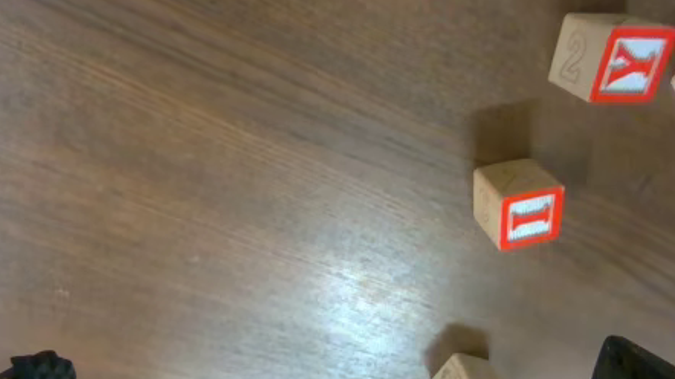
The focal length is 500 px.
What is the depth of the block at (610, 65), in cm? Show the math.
True size ≈ 3.3 cm
Opposite edges: (602, 101), (622, 16)
Apparent size = √((622 − 602)² + (101 − 16)²) = 87 px
Distance from the camera = focal length × true size / apparent size = 500 × 3.3 / 87 = 19.0 cm
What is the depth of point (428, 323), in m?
0.299
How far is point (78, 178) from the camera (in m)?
0.220
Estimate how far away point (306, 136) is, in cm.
22.6
